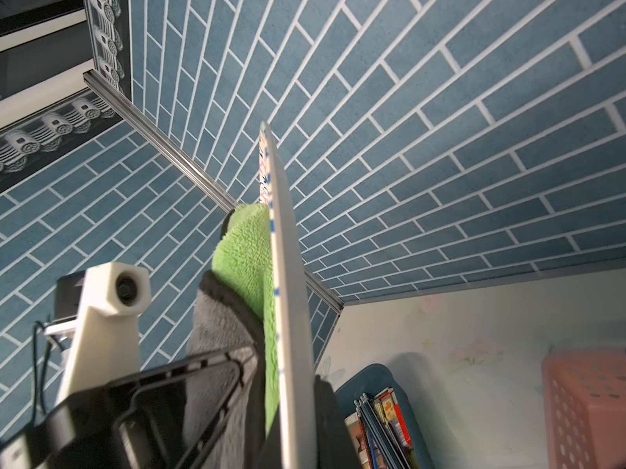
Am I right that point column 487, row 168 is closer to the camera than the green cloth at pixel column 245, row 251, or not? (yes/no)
No.
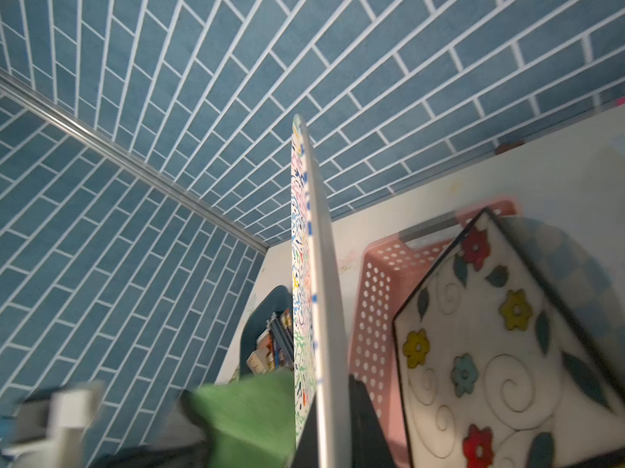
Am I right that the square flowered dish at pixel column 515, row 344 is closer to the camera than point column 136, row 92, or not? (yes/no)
Yes.
